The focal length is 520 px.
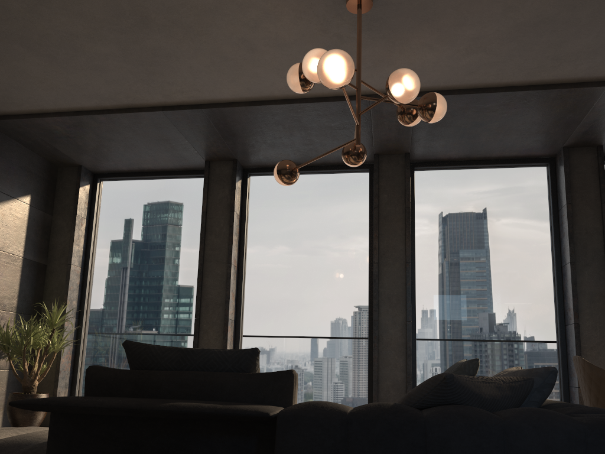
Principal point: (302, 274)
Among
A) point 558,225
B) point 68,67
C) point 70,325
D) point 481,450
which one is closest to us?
point 481,450

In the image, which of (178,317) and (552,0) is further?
(178,317)

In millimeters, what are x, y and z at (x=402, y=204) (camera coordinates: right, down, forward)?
(1060, -747, 5522)

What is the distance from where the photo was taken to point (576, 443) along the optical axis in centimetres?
136

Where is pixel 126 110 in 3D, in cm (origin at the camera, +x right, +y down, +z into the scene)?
(-165, -154, 489)

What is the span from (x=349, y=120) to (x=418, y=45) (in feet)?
3.85

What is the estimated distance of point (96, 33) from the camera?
12.5ft

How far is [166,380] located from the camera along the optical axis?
5.93 ft

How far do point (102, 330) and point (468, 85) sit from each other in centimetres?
468

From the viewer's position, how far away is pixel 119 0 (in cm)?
345

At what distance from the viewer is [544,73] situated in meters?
4.14

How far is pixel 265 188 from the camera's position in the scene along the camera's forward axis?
6097mm

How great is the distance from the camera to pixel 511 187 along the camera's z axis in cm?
564

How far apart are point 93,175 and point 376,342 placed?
401 cm

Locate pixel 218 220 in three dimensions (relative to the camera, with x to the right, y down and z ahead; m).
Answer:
(-0.93, -0.61, 5.83)

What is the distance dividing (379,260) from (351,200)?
87cm

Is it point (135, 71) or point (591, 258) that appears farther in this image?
point (591, 258)

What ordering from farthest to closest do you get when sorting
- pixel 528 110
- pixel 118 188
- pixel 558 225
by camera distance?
pixel 118 188 > pixel 558 225 > pixel 528 110

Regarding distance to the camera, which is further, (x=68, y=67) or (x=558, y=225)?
(x=558, y=225)

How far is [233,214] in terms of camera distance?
5779 millimetres

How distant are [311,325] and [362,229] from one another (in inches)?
47.4

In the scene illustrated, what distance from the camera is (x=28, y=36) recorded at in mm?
3856

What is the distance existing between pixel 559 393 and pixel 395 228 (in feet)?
7.59
